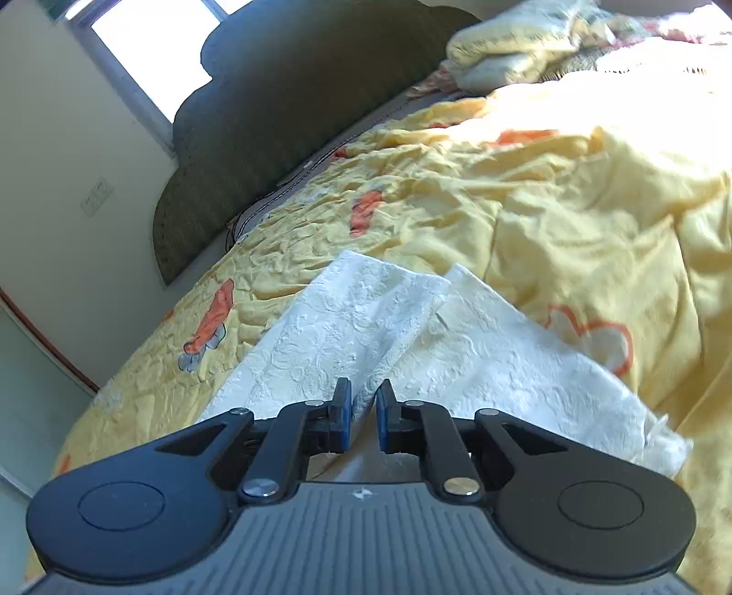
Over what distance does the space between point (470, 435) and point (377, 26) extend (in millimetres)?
1757

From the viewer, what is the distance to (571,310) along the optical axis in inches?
4.95

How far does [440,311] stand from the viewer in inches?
6.47

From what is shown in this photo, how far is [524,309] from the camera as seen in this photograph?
0.514 ft

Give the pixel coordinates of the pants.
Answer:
(343, 330)

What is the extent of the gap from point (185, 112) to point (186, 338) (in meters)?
1.143

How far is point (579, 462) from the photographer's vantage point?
0.056 meters

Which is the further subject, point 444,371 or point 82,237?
point 82,237

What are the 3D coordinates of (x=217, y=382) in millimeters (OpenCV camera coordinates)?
(-140, 74, 305)

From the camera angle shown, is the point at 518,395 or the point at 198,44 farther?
the point at 198,44

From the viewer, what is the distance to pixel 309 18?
1.101 metres

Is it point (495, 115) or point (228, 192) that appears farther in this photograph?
point (228, 192)

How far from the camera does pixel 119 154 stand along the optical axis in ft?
3.553

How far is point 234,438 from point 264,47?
5.147 feet

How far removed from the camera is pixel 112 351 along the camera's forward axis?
4.418 feet

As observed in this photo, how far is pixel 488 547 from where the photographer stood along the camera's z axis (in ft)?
0.131

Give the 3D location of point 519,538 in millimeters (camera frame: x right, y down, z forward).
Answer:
(24, 36, 40)

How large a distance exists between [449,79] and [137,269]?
142.2 cm
